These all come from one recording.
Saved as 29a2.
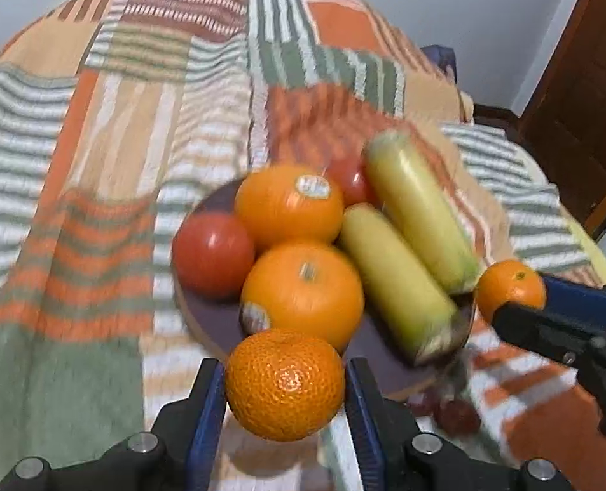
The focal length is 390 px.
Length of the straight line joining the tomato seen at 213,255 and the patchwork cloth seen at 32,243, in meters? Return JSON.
{"estimate_m": 0.129}

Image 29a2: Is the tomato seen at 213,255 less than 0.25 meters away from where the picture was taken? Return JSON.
{"estimate": true}

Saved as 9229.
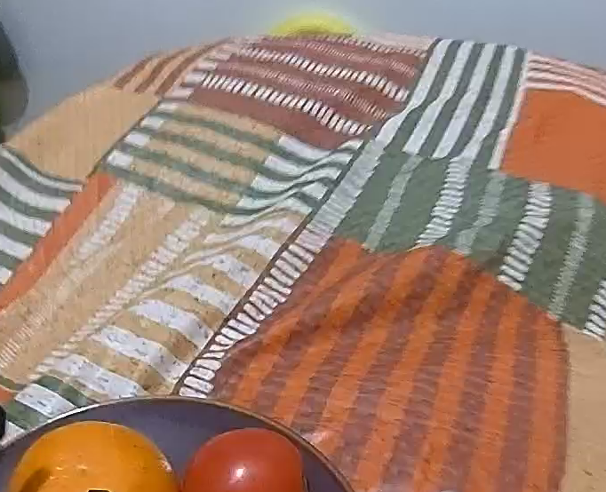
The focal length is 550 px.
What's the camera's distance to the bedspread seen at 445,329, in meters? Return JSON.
{"estimate_m": 0.298}

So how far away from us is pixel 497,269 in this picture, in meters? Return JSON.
{"estimate_m": 0.325}

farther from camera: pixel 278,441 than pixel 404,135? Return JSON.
{"estimate": false}

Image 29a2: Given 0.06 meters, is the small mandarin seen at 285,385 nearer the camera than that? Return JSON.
{"estimate": false}

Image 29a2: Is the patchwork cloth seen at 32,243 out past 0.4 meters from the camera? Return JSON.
{"estimate": false}

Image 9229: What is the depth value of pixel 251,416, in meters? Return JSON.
{"estimate_m": 0.230}

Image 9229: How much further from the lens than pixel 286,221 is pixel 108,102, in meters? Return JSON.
{"estimate_m": 0.136}

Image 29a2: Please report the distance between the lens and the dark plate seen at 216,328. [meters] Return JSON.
{"estimate_m": 0.195}

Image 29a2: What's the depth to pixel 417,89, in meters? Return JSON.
{"estimate_m": 0.503}

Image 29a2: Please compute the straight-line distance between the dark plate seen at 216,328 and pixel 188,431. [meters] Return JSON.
{"estimate_m": 0.118}

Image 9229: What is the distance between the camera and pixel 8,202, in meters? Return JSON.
{"estimate_m": 0.393}

